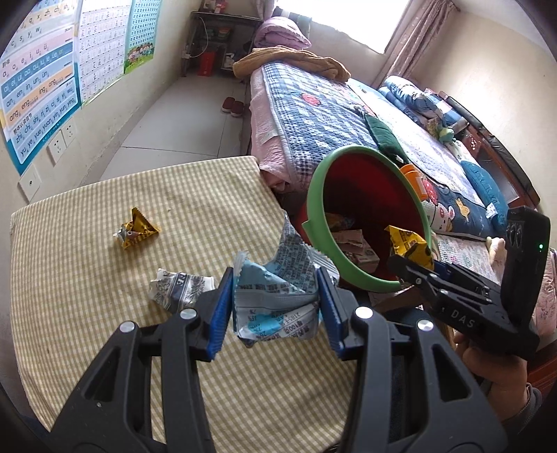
Query: Would you say point [358, 54] or point [449, 181] is farther from the camera?
Result: Point [358, 54]
Query: Would you say point [354, 260] or point [383, 77] is farther from the camera?
Result: Point [383, 77]
Query: Would you say point [281, 355] or point [179, 90] is farther from the camera?
Result: Point [179, 90]
Query: Depth of point [304, 265] from the viewer?
Result: ~114 millimetres
Query: How far apart, point to point, are point [304, 265] and point [179, 90]?
Result: ~1933 millimetres
